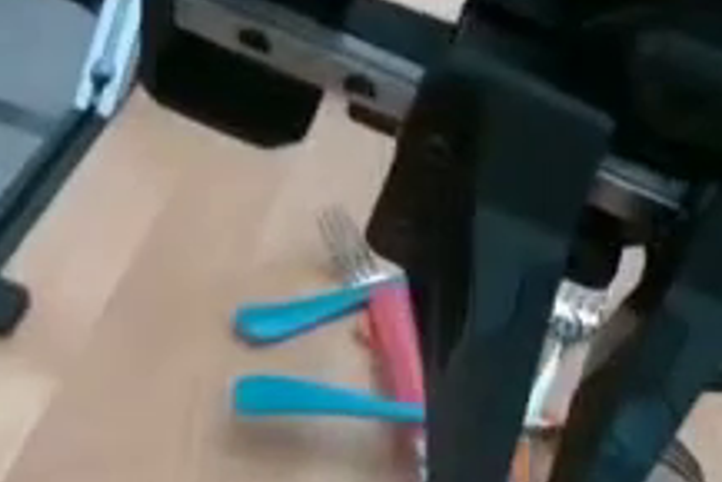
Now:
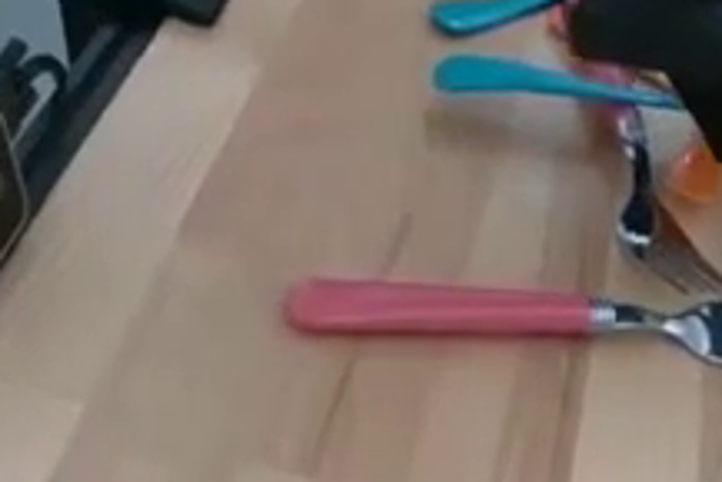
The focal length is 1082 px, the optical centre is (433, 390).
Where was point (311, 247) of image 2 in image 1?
out of view
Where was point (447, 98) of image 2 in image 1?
[244, 418]
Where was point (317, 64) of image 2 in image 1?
[114, 379]
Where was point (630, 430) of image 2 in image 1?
out of view
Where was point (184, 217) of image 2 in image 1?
out of view
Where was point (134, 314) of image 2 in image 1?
out of view
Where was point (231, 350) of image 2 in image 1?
out of view
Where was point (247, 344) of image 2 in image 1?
out of view
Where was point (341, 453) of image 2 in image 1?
out of view
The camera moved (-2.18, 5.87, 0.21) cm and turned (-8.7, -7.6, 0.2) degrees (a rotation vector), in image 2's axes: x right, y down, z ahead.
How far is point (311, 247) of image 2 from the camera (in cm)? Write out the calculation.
In image 1: out of view, so can't triangulate
Depth ≈ 35.7 cm
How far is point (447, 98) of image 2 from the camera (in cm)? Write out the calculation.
In image 1: (244, 418)
Lens distortion: small
Corrected for the turn = (244, 418) rotated by (8.7, 7.6, -0.2) degrees = (389, 254)
Disparity in y = 254 − 98 = 156 px
Pixels from centre = 254 − 390 = -136 px
Depth = (focal length × move down − pixels from centre × move ahead) / disparity = (1082 × 5.87 − (-136) × 0.21) / 156 = (6351.34 − (-28.56)) / 156 = 6379.9 / 156 = 40.9 cm
